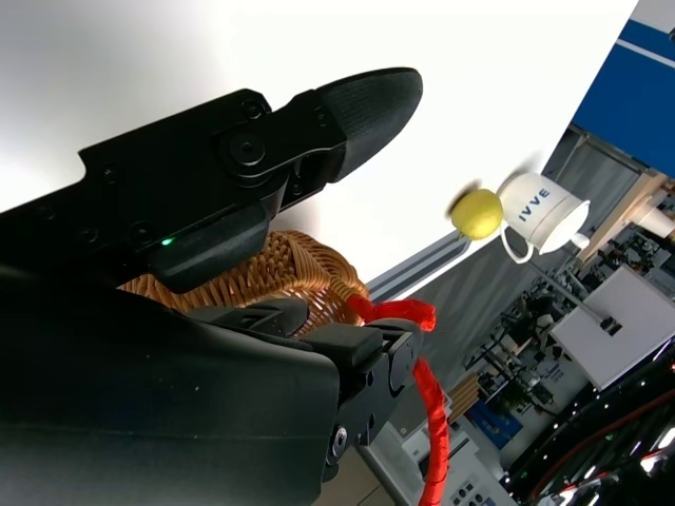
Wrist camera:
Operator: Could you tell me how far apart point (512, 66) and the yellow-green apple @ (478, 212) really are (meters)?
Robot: 0.181
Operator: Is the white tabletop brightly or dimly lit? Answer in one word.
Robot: Brightly
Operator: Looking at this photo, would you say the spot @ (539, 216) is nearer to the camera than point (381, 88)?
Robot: no
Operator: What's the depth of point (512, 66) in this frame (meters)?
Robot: 0.379
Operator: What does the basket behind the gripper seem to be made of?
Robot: Woven wicker
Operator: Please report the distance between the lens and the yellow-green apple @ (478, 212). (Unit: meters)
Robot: 0.514
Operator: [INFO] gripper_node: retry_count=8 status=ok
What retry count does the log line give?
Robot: 8 retries
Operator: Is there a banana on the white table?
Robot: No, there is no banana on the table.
